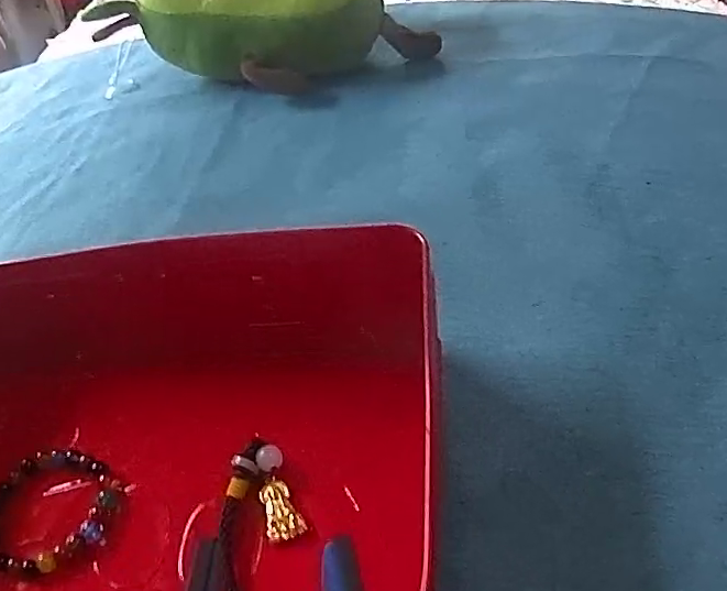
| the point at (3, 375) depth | 31.8 cm |
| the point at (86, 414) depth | 29.5 cm |
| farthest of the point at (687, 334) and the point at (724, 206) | the point at (724, 206) |
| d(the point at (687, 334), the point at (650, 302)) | 2.4 cm |
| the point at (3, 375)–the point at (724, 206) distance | 40.3 cm |
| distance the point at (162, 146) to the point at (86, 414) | 22.3 cm |
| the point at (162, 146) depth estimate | 45.0 cm |
